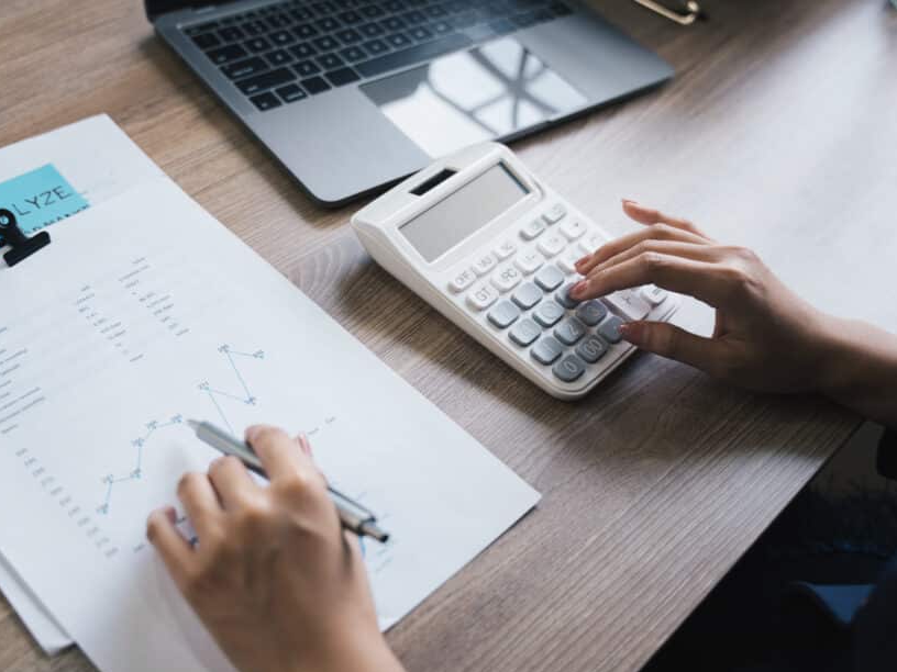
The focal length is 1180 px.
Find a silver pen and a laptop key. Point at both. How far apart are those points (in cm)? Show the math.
Silver pen: pixel (252, 462), depth ≈ 61.4 cm
Laptop key: pixel (412, 55), depth ≈ 85.6 cm
Offset in the image plane ≈ 29.2 cm
Depth offset = 85.6 - 61.4 = 24.2 cm
Distance = sqrt(offset in the image plane^2 + depth offset^2) = sqrt(29.2^2 + 24.2^2) = 37.9 cm
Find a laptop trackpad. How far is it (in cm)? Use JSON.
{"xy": [473, 96], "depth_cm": 83.5}
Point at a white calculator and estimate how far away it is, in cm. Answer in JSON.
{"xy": [506, 267], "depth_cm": 71.3}
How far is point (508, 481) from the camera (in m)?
0.646
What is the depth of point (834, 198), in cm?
80.6
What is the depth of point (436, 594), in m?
0.607
